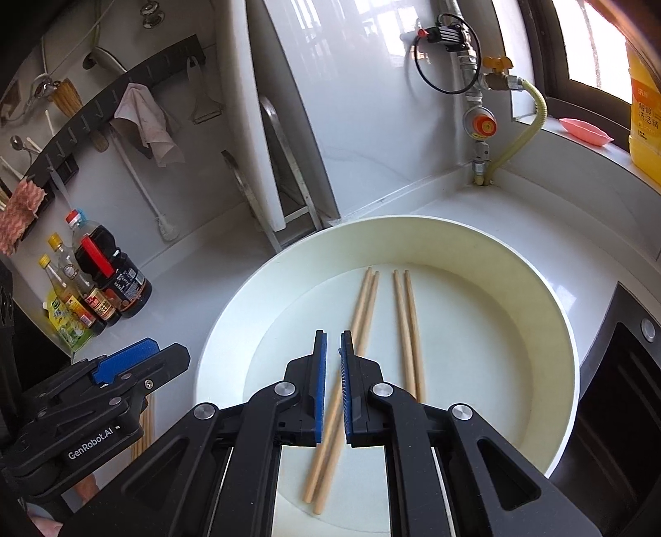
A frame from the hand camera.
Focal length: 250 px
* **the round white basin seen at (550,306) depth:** 14 cm.
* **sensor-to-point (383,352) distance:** 21 cm.
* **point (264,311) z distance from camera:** 26 cm.
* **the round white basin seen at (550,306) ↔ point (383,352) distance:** 15 cm.
